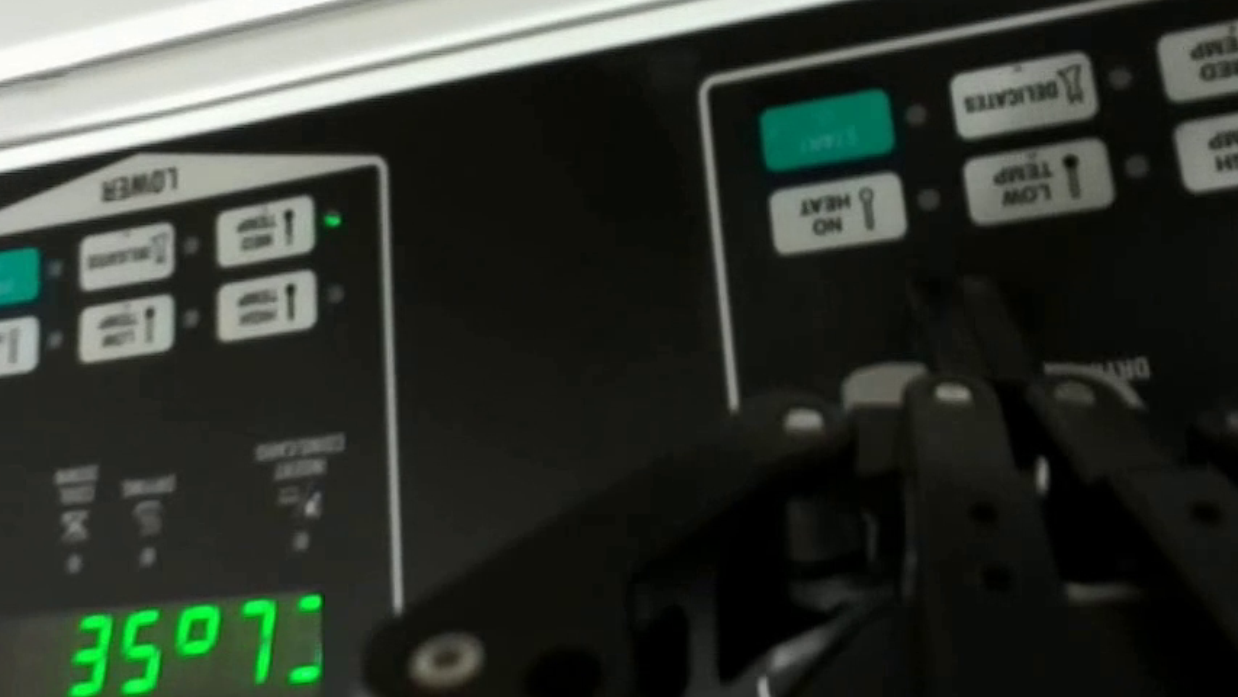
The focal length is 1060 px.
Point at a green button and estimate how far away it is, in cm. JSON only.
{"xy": [830, 131], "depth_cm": 19.1}
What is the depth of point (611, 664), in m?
0.087
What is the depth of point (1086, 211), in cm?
17.8
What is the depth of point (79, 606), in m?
0.216
